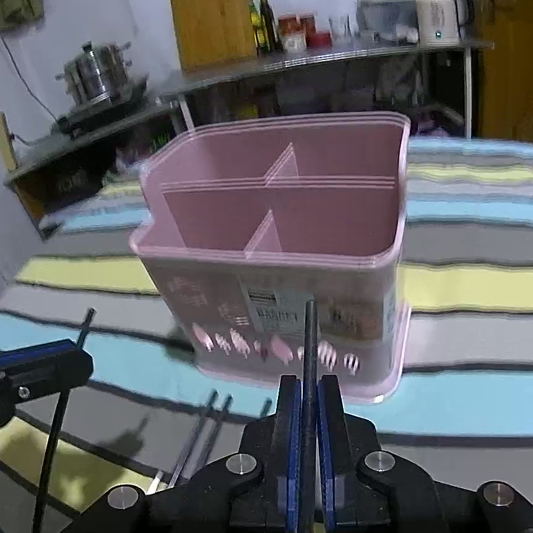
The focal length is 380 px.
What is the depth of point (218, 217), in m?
0.22
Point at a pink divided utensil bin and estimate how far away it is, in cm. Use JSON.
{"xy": [277, 213], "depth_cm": 20.2}
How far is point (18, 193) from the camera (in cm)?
110.2
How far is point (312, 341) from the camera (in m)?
0.14
